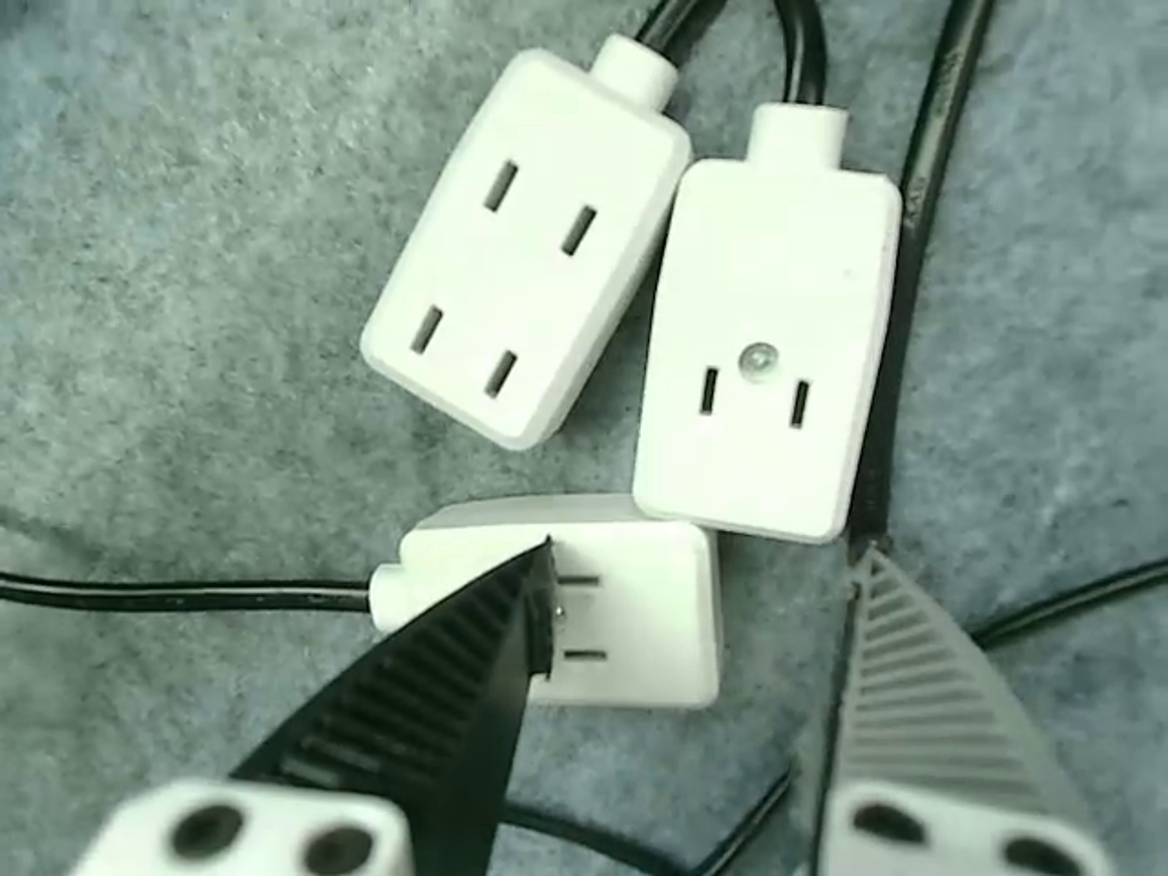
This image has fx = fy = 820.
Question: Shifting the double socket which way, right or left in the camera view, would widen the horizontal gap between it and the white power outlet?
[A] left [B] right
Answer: A

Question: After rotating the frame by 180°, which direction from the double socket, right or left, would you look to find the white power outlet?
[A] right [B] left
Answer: B

